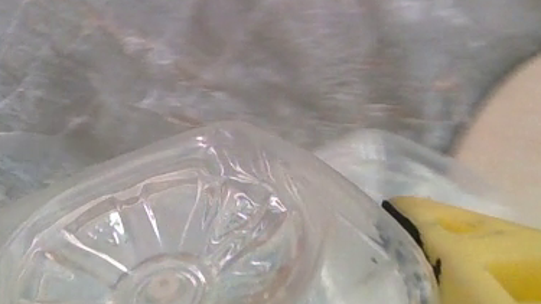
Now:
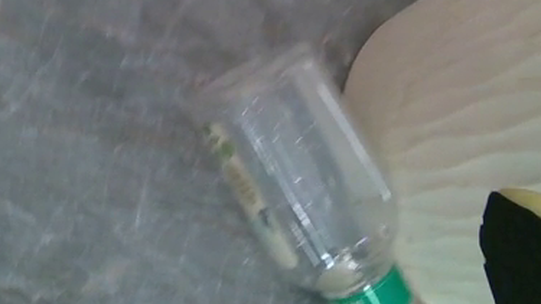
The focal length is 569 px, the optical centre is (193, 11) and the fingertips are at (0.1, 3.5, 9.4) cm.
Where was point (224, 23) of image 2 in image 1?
[316, 45]
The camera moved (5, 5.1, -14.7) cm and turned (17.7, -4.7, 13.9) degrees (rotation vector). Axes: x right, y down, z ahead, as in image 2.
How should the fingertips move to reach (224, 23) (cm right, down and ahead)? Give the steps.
Same point in image 1: (316, 45)
Lens distortion: small
Corrected for the turn = (316, 45) rotated by (-17.7, 4.7, -13.9) degrees = (402, 191)
Disparity in x = 402 - 224 = 178 px
Pixels from centre = 402 - 193 = 209 px
Depth = (focal length * move right - pixels from centre * move ahead) / disparity = (569 * 5 - 209 * (-14.7)) / 178 = (2845 - (-3072.3)) / 178 = 5917.3 / 178 = 33.2 cm
Right of the camera = (x - centre x) * depth / focal length = (224 - 193) * 33.2 / 569 = 1.8 cm
Down from the camera = (y - centre y) * depth / focal length = (23 - 11) * 33.2 / 569 = 0.7 cm
From the fingertips = (right, down, depth) - fingertips = (1.8, 0.7, 33.2) - (0.1, 3.5, 9.4) = (1.7, -2.8, 23.8) cm
Is that point where the fingertips would close? no
